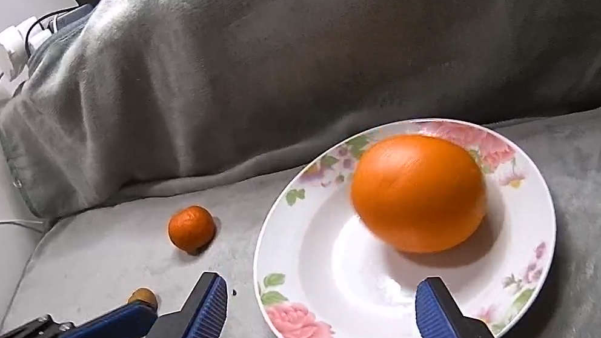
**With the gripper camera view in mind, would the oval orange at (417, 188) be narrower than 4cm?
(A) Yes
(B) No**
(B)

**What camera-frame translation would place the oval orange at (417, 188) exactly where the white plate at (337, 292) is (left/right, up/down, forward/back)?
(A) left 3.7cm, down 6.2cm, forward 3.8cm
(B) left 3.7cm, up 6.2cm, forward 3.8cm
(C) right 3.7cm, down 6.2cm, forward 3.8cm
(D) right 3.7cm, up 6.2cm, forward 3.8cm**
(A)

